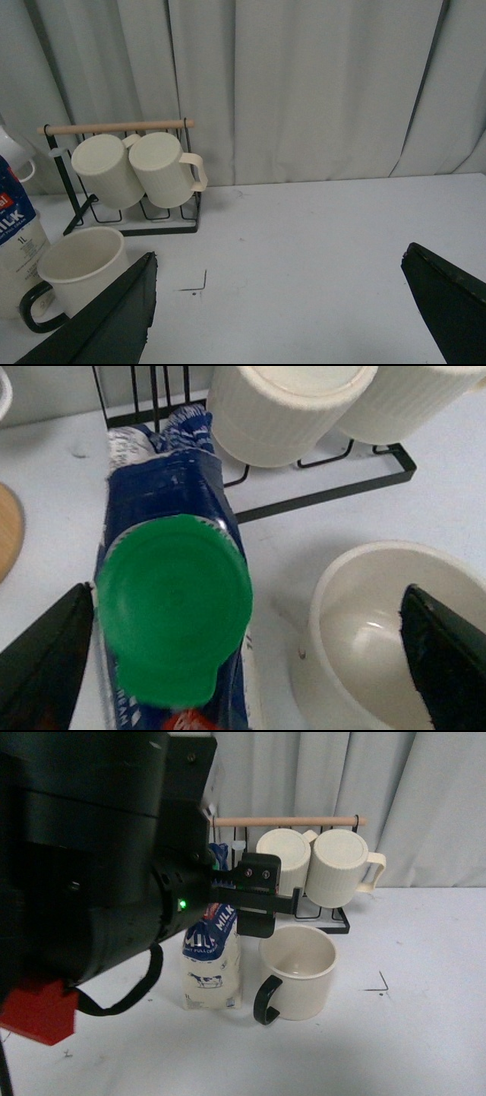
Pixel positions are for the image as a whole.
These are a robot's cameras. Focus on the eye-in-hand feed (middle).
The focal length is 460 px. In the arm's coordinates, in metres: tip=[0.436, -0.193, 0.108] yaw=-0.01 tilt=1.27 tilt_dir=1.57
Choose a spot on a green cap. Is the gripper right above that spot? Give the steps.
Green cap: at (173, 622)
Going straight down, the gripper lands at: (236, 588)
Gap right in the picture ~ -0.013 m
Gap up in the picture ~ -0.015 m
Picture right, in the arm's axes = (cos(yaw), sin(yaw)) = (cos(-0.01), sin(-0.01)) = (1.000, -0.010)
Picture up, in the arm's axes = (-sin(yaw), cos(yaw)) = (0.010, 1.000)
Move = gap right * picture right + gap up * picture up = -0.013 * (1.000, -0.010) + (-0.015) * (0.010, 1.000) = (-0.013, -0.015) m
New position = tip + move = (0.436, -0.193) + (-0.013, -0.015) = (0.423, -0.208) m
Distance to move = sqrt((-0.013)**2 + (-0.015)**2) = 0.01985 m
Lined up (within 0.02 m)? 0.01985 < 0.02, so yes
